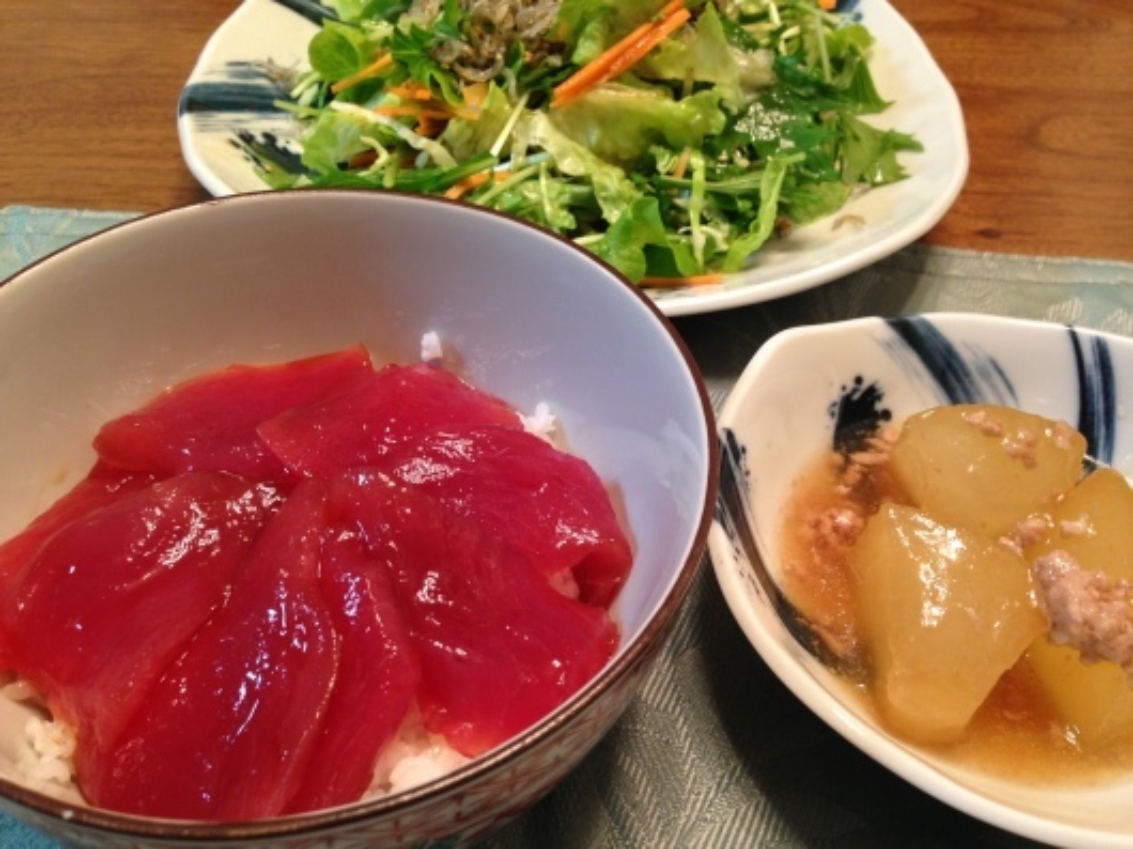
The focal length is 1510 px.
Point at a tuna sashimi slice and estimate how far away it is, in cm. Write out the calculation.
Position in the image: (234, 693)
Endpoints: (161, 813), (323, 492)
Size in the image = √((323 - 161)² + (813 - 492)²) = 360 px
Physical size ≈ 6.3 cm
Distance = focal length · physical size / size in the image = 1510 · 6.3 / 360 = 26.4 cm
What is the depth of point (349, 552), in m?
0.280
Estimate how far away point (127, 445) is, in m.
0.302
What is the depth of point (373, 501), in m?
0.283
